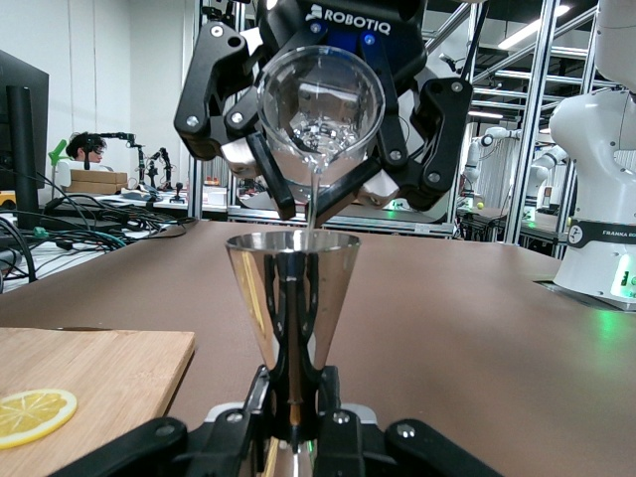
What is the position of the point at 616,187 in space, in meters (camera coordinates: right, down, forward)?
(0.550, -0.103, 0.710)

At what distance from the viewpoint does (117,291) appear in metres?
0.572

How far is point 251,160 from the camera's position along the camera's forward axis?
207 mm

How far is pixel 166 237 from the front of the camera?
1.030 meters

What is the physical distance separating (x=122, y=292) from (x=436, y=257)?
2.597ft

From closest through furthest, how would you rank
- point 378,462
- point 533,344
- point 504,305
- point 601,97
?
point 378,462 → point 533,344 → point 504,305 → point 601,97

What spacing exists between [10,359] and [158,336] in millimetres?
119

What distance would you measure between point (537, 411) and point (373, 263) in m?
0.588

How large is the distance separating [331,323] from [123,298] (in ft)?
1.677

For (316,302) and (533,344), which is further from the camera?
(533,344)

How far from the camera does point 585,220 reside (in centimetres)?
74.9

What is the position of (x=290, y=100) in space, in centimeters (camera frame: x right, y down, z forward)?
(-1.5, -7.0, 18.9)

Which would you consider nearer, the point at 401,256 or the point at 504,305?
the point at 504,305

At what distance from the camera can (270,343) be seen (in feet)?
0.403

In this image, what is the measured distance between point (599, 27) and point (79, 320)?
76.9 centimetres

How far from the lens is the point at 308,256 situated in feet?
0.363

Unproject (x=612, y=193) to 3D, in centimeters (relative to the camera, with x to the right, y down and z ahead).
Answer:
(54.6, -9.3, 71.5)

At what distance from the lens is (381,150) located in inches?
7.97

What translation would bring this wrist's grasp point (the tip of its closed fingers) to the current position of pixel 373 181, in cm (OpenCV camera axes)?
(3.8, -9.5, 4.0)

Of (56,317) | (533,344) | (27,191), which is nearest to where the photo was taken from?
(56,317)

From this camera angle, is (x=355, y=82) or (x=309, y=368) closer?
(x=309, y=368)

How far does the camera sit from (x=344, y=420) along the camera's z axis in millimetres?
116

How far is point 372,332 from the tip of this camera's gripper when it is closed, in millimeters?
349

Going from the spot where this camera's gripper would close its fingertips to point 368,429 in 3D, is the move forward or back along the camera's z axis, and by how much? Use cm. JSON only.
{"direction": "back", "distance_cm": 4.4}

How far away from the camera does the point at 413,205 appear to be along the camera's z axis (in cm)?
22.2

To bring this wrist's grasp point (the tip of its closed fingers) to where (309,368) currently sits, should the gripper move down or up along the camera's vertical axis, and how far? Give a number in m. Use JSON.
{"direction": "up", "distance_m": 0.021}

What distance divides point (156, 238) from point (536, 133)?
1.325 m
